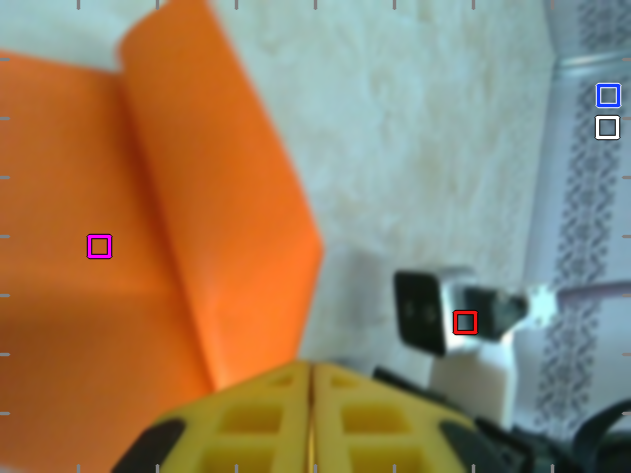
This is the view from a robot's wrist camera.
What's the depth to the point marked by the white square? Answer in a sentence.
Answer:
In this image, the depth of the point marked by the white square is roughly 65.6 cm.
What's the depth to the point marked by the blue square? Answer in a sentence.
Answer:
The point marked by the blue square appears at a camera distance of 66.5 cm.
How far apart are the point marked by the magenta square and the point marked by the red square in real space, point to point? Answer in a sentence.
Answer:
The distance separating the point marked by the magenta square and the point marked by the red square is roughly 16.1 cm.
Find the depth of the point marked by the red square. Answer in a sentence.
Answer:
Along the camera's viewing axis, the point marked by the red square is 18.7 cm out.
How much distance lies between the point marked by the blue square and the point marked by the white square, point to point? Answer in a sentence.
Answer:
Measured point to point, the point marked by the blue square and the point marked by the white square are 6.0 cm apart.
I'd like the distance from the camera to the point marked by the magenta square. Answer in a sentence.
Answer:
The point marked by the magenta square lies at roughly 11.1 cm from the camera.
